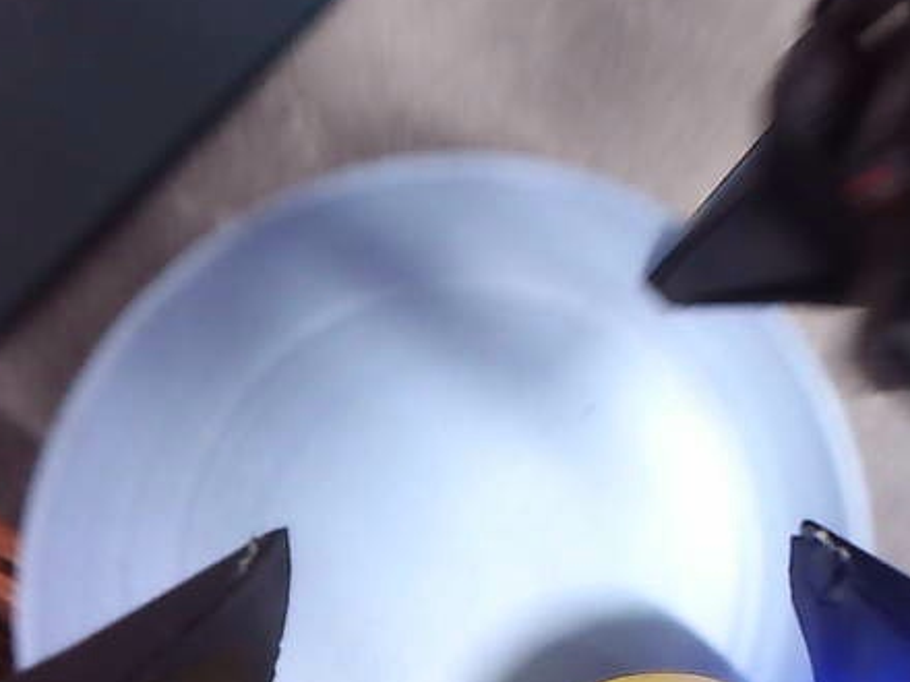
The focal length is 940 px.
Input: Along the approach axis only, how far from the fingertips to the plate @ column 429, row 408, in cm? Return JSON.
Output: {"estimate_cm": 19.3}
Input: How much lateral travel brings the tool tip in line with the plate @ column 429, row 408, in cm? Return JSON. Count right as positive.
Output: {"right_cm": -4.1}
